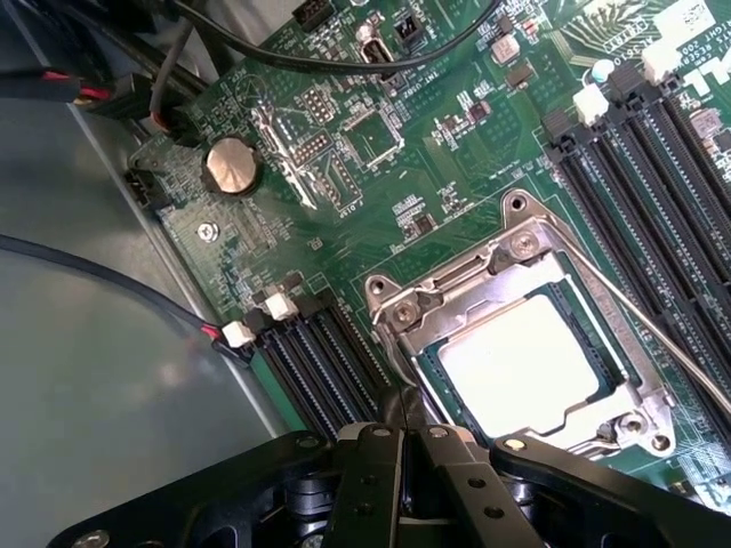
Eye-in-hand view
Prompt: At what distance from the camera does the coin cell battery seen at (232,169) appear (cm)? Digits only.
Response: 16.5

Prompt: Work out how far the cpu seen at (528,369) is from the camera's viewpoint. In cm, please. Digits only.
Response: 15.0

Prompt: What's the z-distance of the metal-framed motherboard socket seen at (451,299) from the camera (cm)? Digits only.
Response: 15.3

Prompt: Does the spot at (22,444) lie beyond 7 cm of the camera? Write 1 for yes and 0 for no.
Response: 1

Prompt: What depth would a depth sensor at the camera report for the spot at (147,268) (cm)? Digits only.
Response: 16.5

